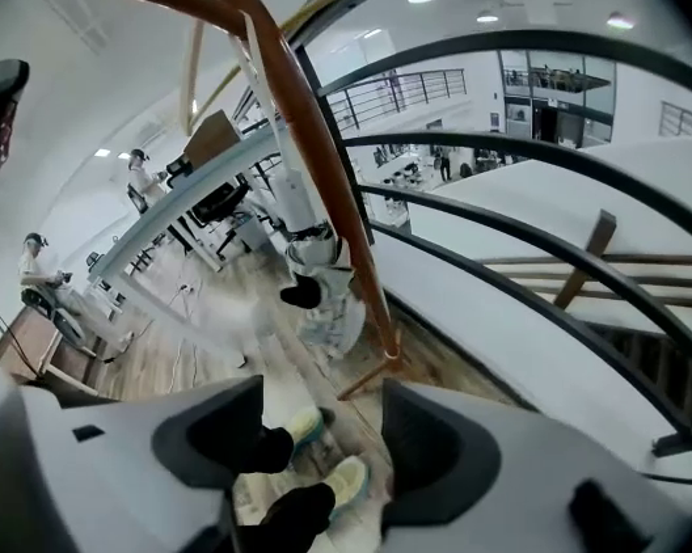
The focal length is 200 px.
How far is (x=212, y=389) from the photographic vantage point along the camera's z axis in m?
0.071

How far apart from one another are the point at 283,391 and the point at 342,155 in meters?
0.982

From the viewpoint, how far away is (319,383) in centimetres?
74.1

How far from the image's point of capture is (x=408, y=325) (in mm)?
822

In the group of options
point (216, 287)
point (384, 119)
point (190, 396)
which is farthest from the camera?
point (384, 119)

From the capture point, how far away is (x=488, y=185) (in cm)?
160.8

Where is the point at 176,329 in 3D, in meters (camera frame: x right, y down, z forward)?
(-0.656, 0.207, 0.592)

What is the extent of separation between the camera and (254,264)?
1.581 metres

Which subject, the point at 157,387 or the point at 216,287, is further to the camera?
the point at 216,287

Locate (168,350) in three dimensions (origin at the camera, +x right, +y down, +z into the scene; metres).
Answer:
(-1.369, 0.580, 1.124)

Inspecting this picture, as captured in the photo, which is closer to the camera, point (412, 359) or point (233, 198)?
point (412, 359)

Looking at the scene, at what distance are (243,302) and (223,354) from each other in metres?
0.530

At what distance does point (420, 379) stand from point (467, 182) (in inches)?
77.52

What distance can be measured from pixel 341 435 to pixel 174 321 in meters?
0.751

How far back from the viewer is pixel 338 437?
0.582m

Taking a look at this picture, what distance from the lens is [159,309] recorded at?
0.520 m

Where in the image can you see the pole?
[351,220]

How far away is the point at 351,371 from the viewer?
0.745m
